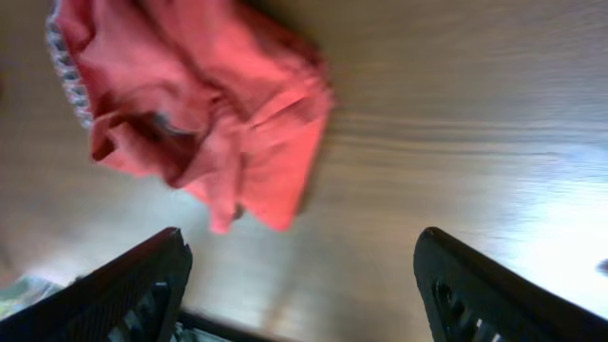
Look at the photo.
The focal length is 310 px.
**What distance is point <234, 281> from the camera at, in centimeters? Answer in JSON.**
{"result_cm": 42.7}

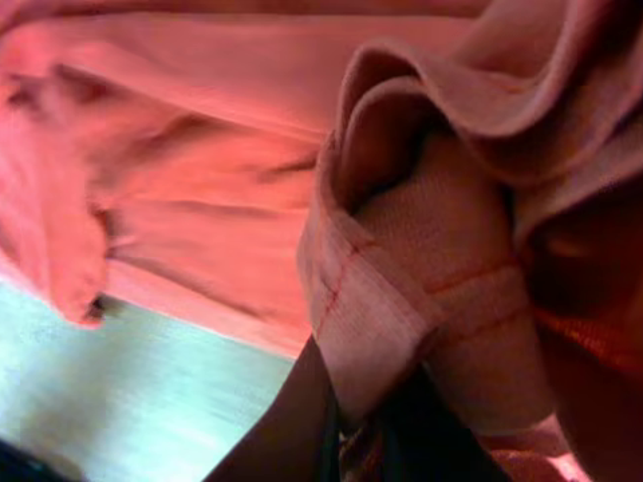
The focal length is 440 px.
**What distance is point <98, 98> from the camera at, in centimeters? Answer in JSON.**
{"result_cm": 20.0}

